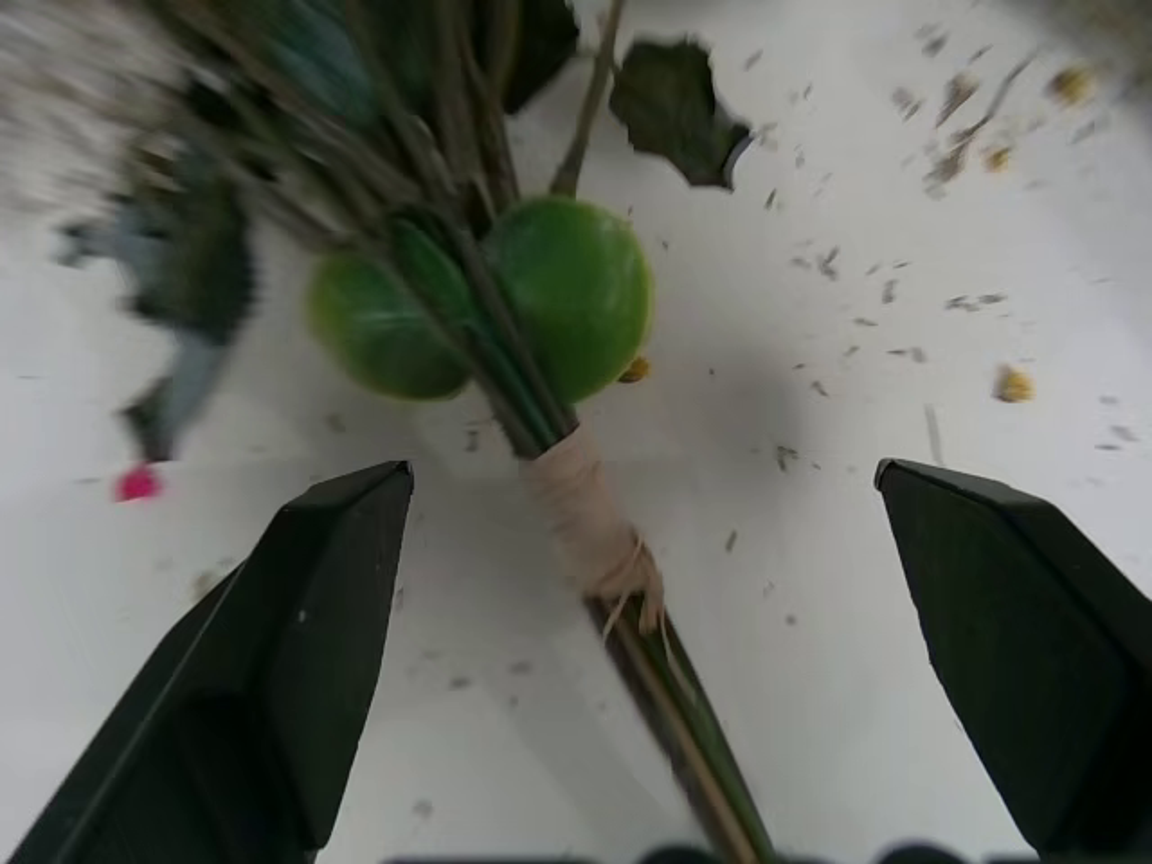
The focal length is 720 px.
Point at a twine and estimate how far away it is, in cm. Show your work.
Location: (591, 522)
Opposite edges: (581, 590), (652, 555)
Size in pixels = √((652 - 581)² + (590 - 555)²) = 79 px
Actual size ≈ 1.3 cm
Depth = focal length × actual size / size in pixels = 720 × 1.3 / 79 = 11.8 cm
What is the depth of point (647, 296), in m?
0.107
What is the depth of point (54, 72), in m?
0.120
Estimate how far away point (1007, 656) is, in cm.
7.3
